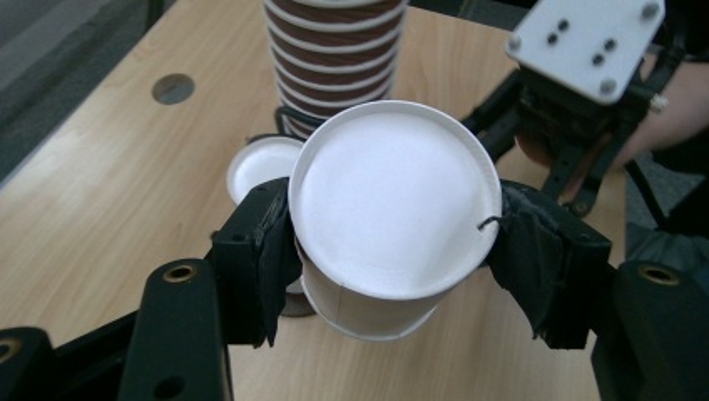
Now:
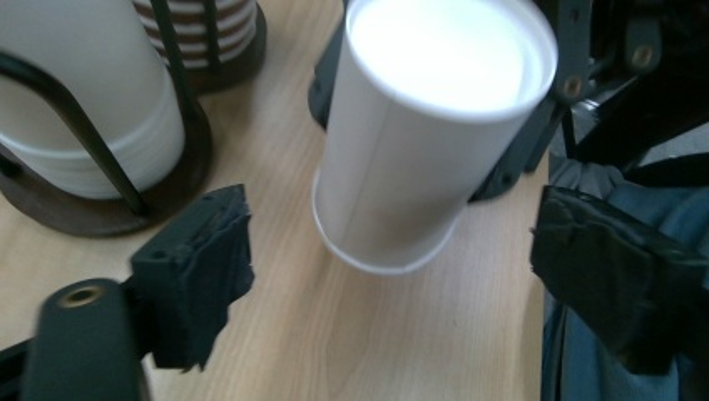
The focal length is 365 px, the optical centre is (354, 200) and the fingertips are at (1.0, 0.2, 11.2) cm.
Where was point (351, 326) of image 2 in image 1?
[458, 392]
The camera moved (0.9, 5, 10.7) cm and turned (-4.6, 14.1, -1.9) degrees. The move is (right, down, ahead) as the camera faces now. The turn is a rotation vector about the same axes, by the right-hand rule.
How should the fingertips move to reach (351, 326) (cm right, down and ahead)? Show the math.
In image 1: (458, 392)
Lens distortion: small, but there's too little parallax to triangulate reliably
Estimated depth ≈ 20.8 cm
Right of the camera = (x - centre x) · depth / focal length = (351 - 354) · 20.8 / 365 = -0.2 cm
Down from the camera = (y - centre y) · depth / focal length = (326 - 200) · 20.8 / 365 = 7.2 cm
From the fingertips = (right, down, depth) - fingertips = (-0.2, 7.2, 20.8) - (1.0, 0.2, 11.2) = (-1.2, 7.0, 9.6) cm
If I closed now, would that point be between the fingertips? no
